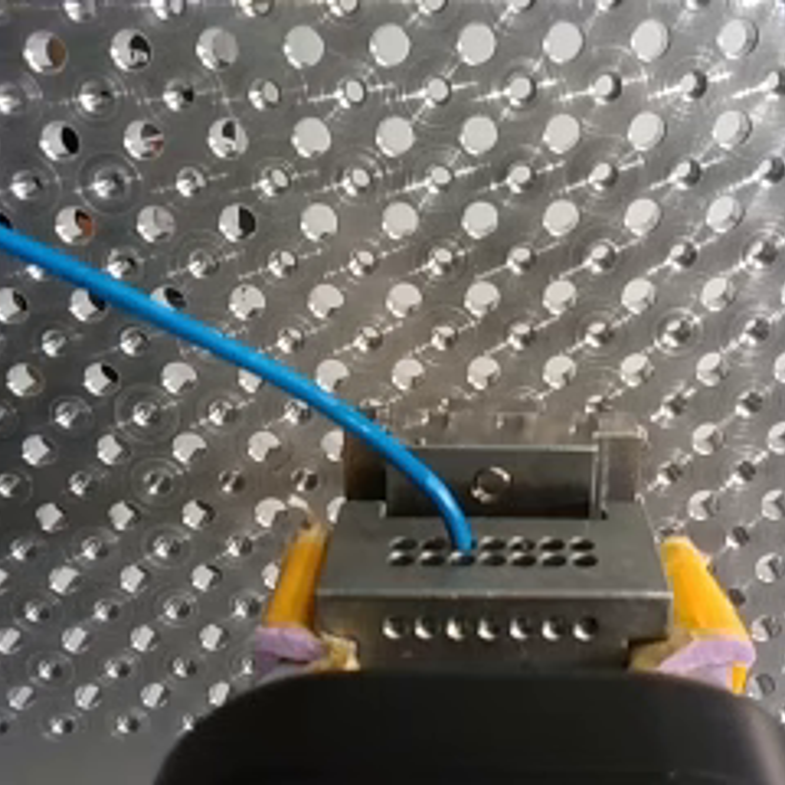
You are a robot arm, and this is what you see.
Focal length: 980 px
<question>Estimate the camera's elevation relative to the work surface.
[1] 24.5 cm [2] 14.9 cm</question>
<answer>1</answer>
